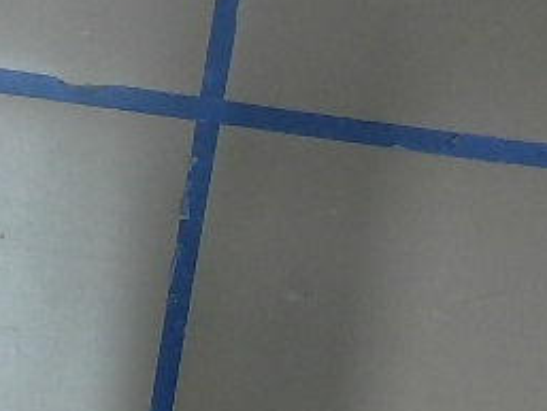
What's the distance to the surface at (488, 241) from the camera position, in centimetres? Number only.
43.6
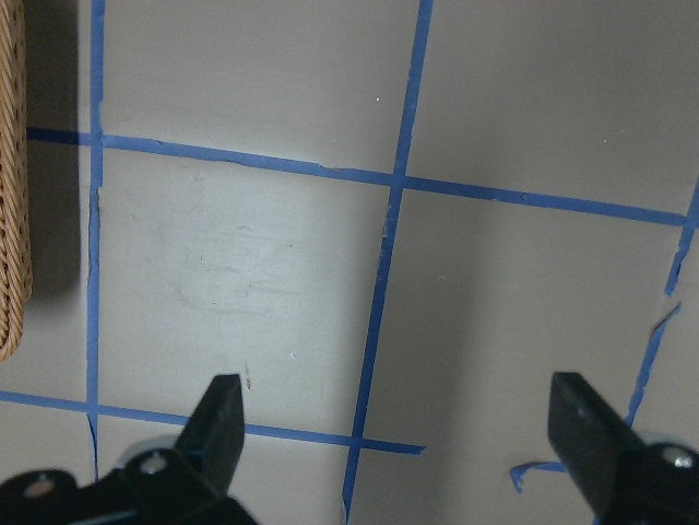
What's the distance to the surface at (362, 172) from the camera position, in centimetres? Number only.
40.4
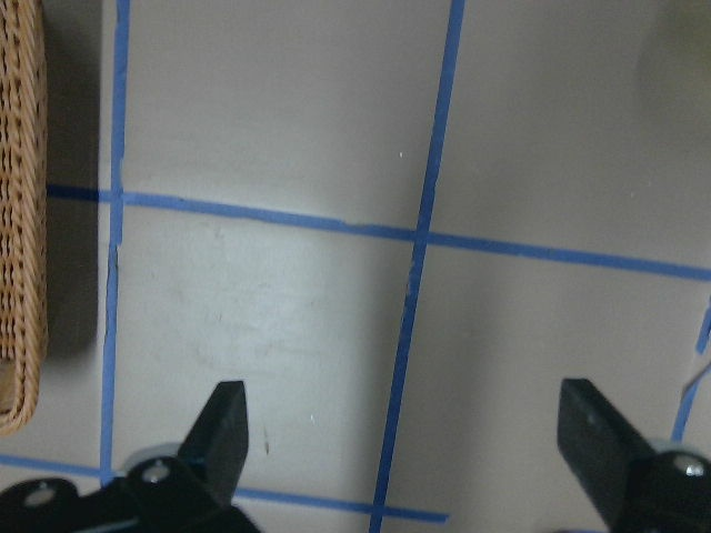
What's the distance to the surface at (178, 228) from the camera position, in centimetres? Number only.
40.2
